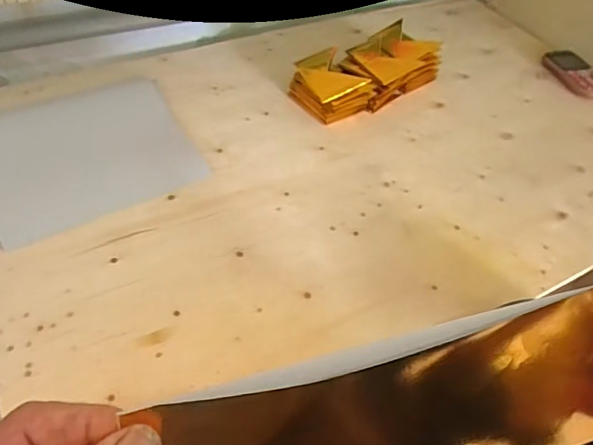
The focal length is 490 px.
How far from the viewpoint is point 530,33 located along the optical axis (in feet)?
3.309

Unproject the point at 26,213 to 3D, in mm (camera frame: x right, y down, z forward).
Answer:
(-313, -10, 569)

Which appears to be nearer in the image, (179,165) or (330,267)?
(330,267)

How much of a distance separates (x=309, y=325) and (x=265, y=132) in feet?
1.054

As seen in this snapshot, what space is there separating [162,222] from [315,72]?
1.047 ft

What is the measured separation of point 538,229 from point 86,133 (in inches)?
24.29

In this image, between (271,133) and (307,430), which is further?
(271,133)

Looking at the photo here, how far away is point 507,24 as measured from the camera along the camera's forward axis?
3.343 ft

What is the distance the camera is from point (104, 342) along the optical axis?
1.564 feet

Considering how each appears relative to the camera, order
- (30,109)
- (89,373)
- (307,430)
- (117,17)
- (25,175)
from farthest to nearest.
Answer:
(117,17) → (30,109) → (25,175) → (89,373) → (307,430)

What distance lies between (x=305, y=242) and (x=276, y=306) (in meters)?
0.094

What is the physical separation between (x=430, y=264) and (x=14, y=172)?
51.8 centimetres

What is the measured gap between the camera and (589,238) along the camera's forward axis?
0.619 meters

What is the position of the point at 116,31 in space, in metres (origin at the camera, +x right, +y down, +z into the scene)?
(-0.301, -0.320, 0.822)

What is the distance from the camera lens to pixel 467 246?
59.5 centimetres

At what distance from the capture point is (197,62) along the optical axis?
2.708 ft

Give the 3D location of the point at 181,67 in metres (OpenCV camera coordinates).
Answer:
(-0.190, -0.256, 0.811)

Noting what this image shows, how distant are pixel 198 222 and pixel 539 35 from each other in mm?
834

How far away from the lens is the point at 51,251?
0.547m

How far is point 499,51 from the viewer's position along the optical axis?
943mm

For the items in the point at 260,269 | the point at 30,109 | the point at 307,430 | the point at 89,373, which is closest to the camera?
the point at 307,430

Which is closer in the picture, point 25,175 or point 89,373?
point 89,373

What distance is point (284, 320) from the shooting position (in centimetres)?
50.8
